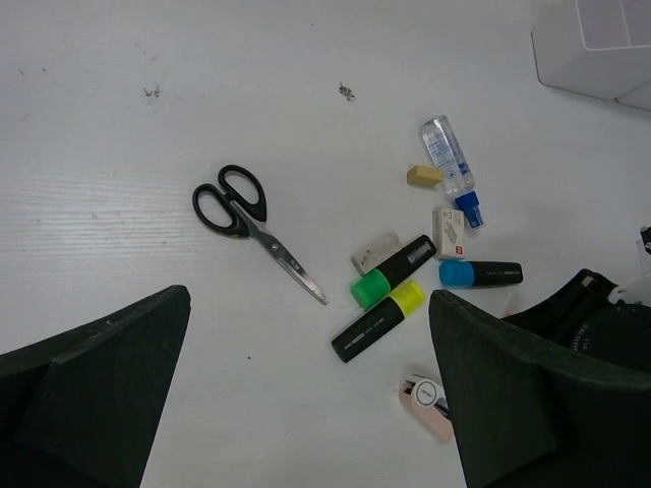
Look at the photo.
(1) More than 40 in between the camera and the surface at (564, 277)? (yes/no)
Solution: no
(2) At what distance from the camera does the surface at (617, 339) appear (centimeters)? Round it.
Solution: 22
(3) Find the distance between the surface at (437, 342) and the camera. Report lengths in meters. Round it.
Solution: 0.14
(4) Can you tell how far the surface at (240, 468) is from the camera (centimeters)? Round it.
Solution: 32
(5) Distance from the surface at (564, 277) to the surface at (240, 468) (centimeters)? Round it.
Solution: 42
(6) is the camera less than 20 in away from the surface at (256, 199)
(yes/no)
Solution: yes
